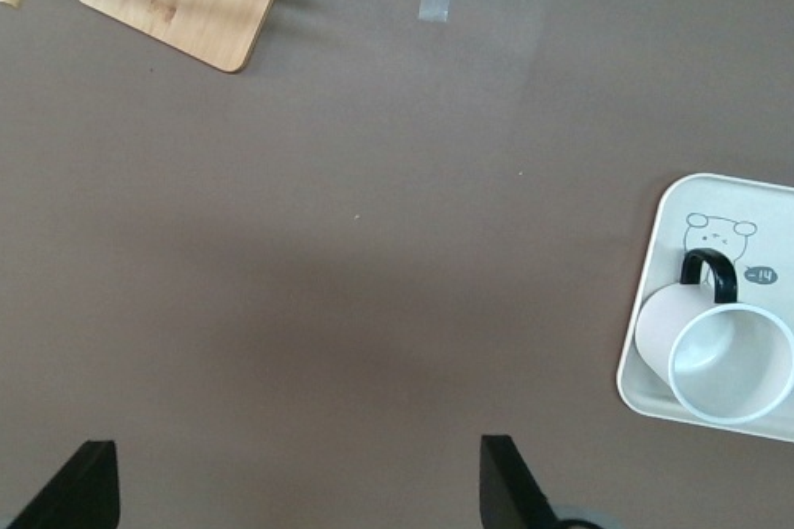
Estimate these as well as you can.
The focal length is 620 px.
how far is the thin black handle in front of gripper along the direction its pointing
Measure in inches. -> about 11.6 inches
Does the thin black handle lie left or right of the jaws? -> right
